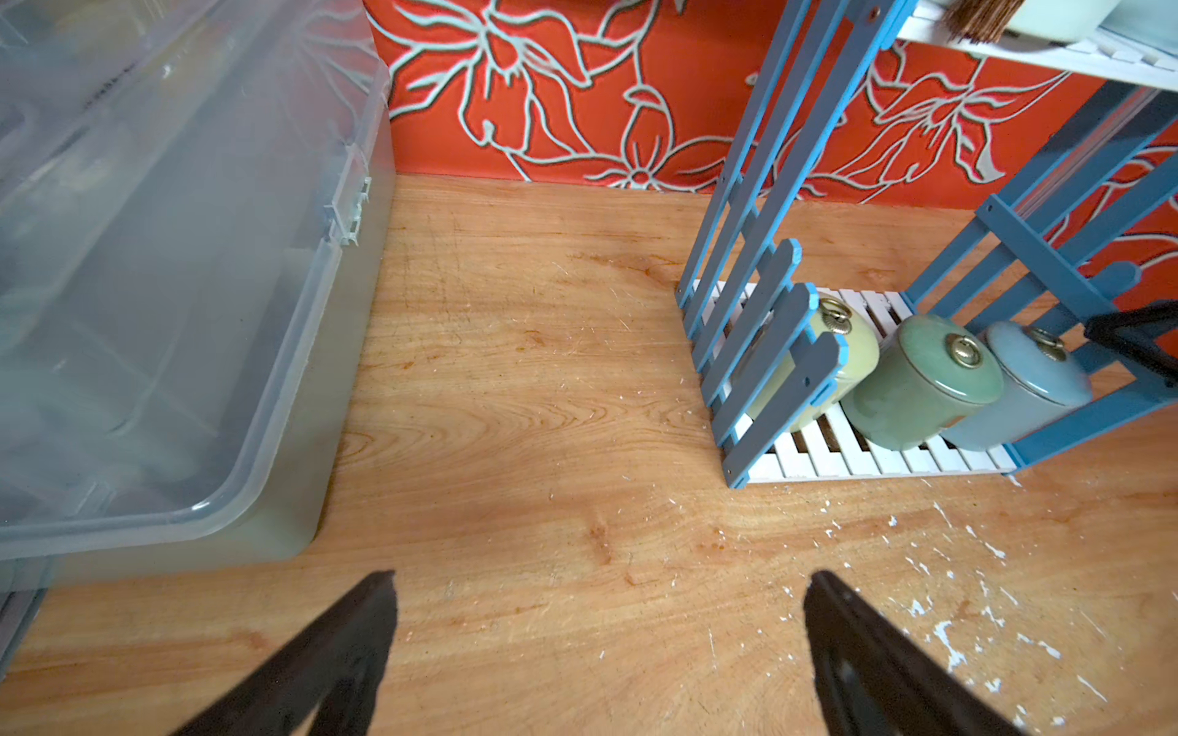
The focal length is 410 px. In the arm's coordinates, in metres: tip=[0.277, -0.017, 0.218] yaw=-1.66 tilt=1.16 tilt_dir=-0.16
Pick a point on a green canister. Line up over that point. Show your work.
Green canister: pixel (934, 379)
Going straight down, the gripper lands at: (543, 667)
Offset right in the image: about 0.278 m
Offset up in the image: about 0.162 m
Image right, in the arm's axes = (cos(yaw), sin(yaw)) = (cos(-1.66), sin(-1.66)) = (-0.089, -0.996)
Image up, in the arm's axes = (-sin(yaw), cos(yaw)) = (0.996, -0.089)
Move = offset right * image right + offset up * image up = 0.278 * (-0.089, -0.996) + 0.162 * (0.996, -0.089) = (0.137, -0.291) m
New position = tip + move = (0.277, -0.017) + (0.137, -0.291) = (0.414, -0.308) m
Length of the move = sqrt(0.137^2 + (-0.291)^2) = 0.322 m
Lined up to begin with (within 0.02 m)? 0.322 >= 0.02, so no
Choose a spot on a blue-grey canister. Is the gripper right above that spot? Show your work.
Blue-grey canister: pixel (1049, 387)
Going straight down, the gripper lands at: (543, 667)
Offset right in the image: about 0.369 m
Offset up in the image: about 0.160 m
Image right, in the arm's axes = (cos(yaw), sin(yaw)) = (cos(-1.66), sin(-1.66)) = (-0.089, -0.996)
Image up, in the arm's axes = (-sin(yaw), cos(yaw)) = (0.996, -0.089)
Move = offset right * image right + offset up * image up = 0.369 * (-0.089, -0.996) + 0.160 * (0.996, -0.089) = (0.127, -0.382) m
New position = tip + move = (0.277, -0.017) + (0.127, -0.382) = (0.404, -0.399) m
Length of the move = sqrt(0.127^2 + (-0.382)^2) = 0.403 m
Lined up (within 0.02 m)? 0.403 >= 0.02, so no
